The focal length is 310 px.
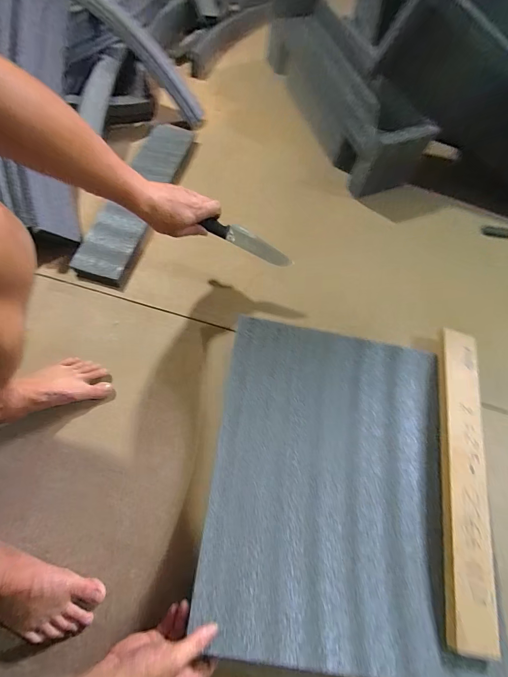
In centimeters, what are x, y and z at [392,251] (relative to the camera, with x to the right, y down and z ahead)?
(32.6, -20.1, 78.2)

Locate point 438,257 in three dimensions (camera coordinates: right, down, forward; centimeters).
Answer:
(44.0, -18.6, 79.2)

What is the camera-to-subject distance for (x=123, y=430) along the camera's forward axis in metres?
0.55

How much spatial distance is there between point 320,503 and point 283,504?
0.06 metres

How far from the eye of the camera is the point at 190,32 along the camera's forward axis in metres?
1.14

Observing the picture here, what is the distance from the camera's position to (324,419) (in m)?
0.57

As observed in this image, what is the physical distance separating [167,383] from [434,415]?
51.4 cm

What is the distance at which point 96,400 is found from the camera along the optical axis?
1.850 ft

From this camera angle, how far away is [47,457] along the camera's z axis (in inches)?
20.48

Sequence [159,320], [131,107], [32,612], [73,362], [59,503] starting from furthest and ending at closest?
[131,107], [159,320], [73,362], [59,503], [32,612]

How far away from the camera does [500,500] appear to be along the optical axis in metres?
0.58

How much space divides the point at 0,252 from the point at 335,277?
0.63 m

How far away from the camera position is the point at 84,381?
55.6 cm

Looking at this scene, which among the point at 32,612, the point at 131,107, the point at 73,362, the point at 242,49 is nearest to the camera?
the point at 32,612

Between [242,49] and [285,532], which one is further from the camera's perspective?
[242,49]

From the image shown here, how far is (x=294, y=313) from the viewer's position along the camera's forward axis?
703mm

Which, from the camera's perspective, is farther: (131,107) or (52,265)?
(131,107)

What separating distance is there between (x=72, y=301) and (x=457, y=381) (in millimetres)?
801

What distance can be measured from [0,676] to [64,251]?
737 millimetres

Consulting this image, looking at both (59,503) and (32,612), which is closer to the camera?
(32,612)

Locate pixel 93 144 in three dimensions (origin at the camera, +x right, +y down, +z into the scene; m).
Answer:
(-0.193, -0.227, 0.374)

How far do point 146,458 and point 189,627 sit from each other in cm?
25.3

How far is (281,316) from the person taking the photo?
69.9 cm
